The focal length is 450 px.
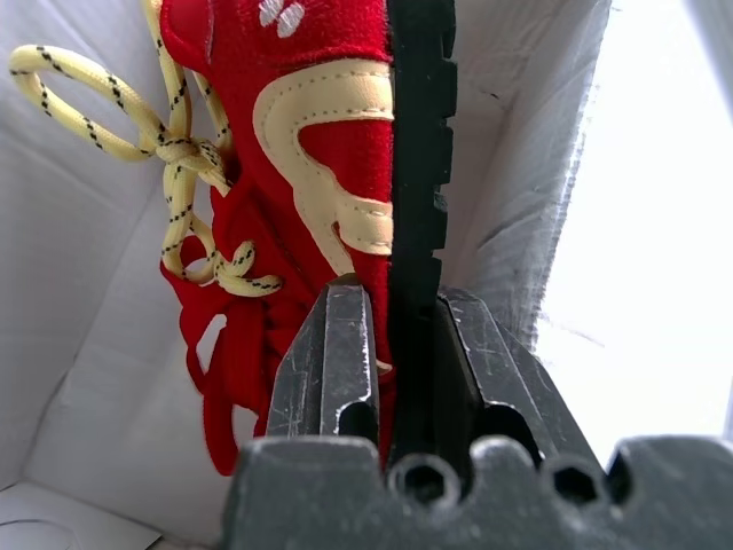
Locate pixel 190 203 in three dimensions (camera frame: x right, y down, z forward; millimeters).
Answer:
(-46, -20, 123)

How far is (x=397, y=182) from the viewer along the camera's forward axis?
0.08 metres

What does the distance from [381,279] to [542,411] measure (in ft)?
0.12

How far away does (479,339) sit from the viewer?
0.241 ft

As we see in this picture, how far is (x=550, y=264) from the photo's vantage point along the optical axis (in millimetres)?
92

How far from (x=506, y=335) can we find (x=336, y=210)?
0.04 meters

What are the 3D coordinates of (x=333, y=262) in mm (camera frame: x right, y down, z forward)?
(-6, -3, 95)

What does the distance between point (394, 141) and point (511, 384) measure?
43 mm

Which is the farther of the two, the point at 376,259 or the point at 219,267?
the point at 219,267

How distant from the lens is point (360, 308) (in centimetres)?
7.8

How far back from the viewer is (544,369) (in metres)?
0.07

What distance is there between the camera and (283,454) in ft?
0.16

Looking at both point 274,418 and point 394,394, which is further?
point 394,394

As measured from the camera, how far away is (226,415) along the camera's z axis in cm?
13.6

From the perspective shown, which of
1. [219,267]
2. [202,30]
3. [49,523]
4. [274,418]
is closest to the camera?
[274,418]

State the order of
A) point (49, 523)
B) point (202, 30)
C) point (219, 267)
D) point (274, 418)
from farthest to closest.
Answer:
point (49, 523) > point (219, 267) > point (202, 30) > point (274, 418)

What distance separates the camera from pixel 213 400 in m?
0.13

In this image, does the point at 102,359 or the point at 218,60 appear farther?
the point at 102,359

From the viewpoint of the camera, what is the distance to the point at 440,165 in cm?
7.8

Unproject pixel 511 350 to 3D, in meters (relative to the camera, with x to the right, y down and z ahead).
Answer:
(0.024, 0.012, 0.072)

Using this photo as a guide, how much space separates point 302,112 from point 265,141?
1.2cm

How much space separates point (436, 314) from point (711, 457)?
45mm

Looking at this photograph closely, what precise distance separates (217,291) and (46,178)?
0.454ft
